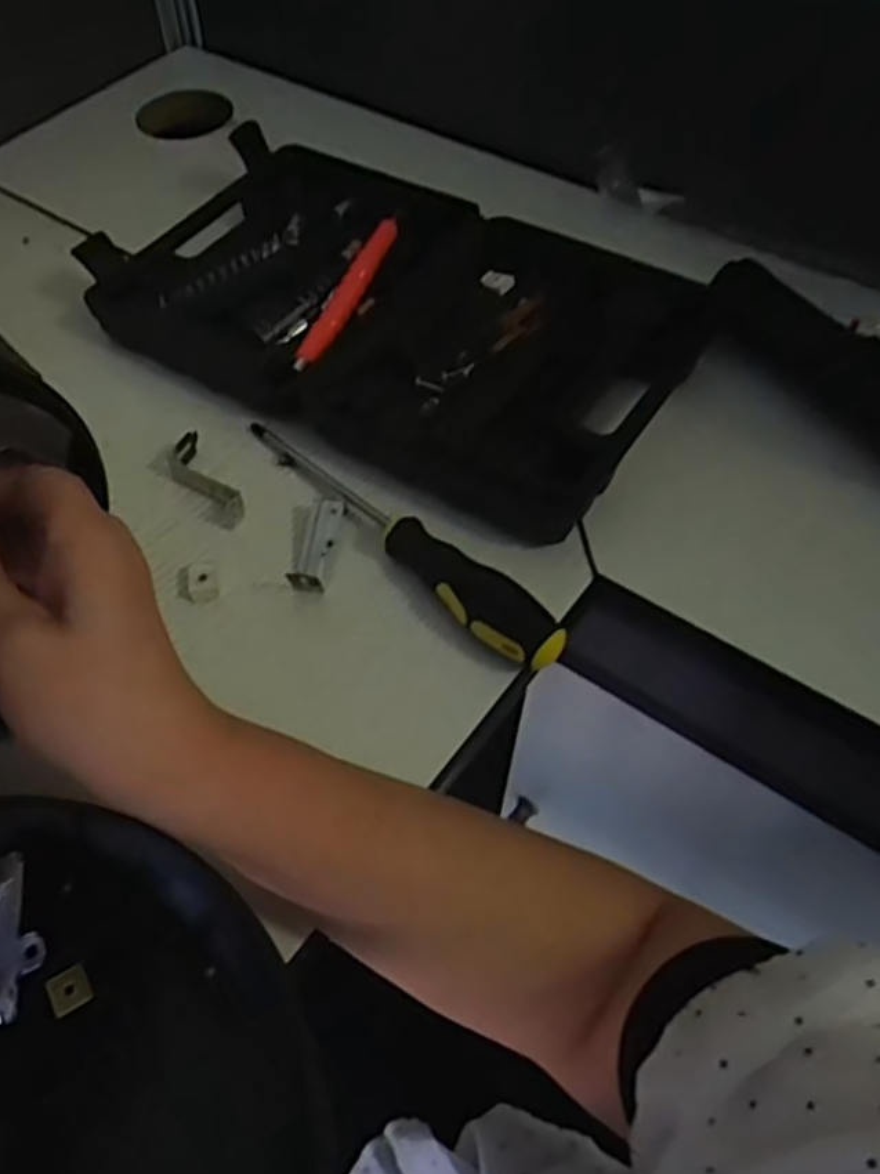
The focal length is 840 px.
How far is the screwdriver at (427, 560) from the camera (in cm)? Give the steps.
Edge pixels: (254, 421), (540, 670)
Real span across the view: about 19.3 cm
Span in the image = sqrt((540 - 254)^2 + (670 - 421)^2) = 379 px
Distance = focal length * real span / span in the image = 840 * 19.3 / 379 = 42.8 cm
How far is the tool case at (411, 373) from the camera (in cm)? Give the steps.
Edge pixels: (91, 236), (607, 486)
Real span across the view: about 35.2 cm
Span in the image = sqrt((607 - 91)^2 + (486 - 236)^2) = 573 px
Distance = focal length * real span / span in the image = 840 * 35.2 / 573 = 51.6 cm
